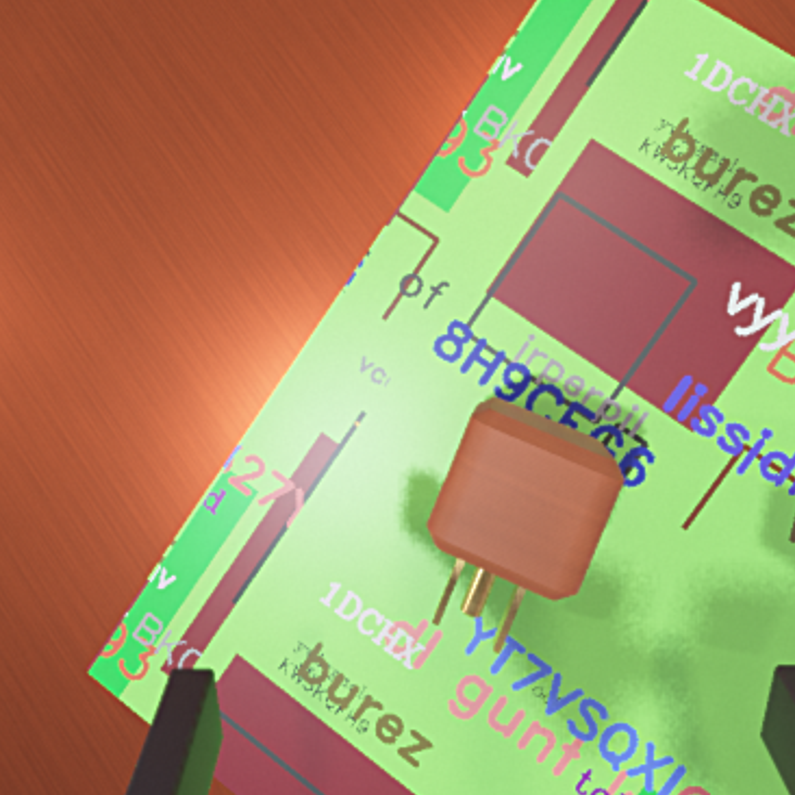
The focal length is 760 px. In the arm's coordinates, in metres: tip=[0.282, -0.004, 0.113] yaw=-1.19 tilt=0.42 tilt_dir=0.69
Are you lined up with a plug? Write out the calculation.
Plug: at (522, 507)
Spot straight below the gripper: (500, 566)
Gap right in the image ≈ 0.005 m
Gap up in the image ≈ 0.017 m
Image right, in the arm's axes = (cos(yaw), sin(yaw)) = (cos(-1.19), sin(-1.19)) = (0.372, -0.928)
Image up, in the arm's axes = (-sin(yaw), cos(yaw)) = (0.928, 0.372)
Move = gap right × image right + gap up × image up = 0.005 × (0.372, -0.928) + 0.017 × (0.928, 0.372) = (0.018, 0.002) m
New position = tip + move = (0.282, -0.004) + (0.018, 0.002) = (0.300, -0.002) m
Distance to move = √(0.018² + 0.002²) = 0.018 m
Lined up (within 0.02 m)? 0.018 < 0.02, so yes
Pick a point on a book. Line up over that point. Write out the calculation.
Book: at (737, 387)
Spot straight below the gripper: (500, 566)
Gap right in the image ≈ 0.052 m
Gap up in the image ≈ 0.036 m
Image right, in the arm's axes = (cos(yaw), sin(yaw)) = (cos(-1.19), sin(-1.19)) = (0.372, -0.928)
Image up, in the arm's axes = (-sin(yaw), cos(yaw)) = (0.928, 0.372)
Move = gap right × image right + gap up × image up = 0.052 × (0.372, -0.928) + 0.036 × (0.928, 0.372) = (0.053, -0.035) m
New position = tip + move = (0.282, -0.004) + (0.053, -0.035) = (0.335, -0.039) m
Distance to move = √(0.053² + (-0.035)²) = 0.064 m
Lined up to begin with (within 0.02 m)? 0.064 ≥ 0.02, so no
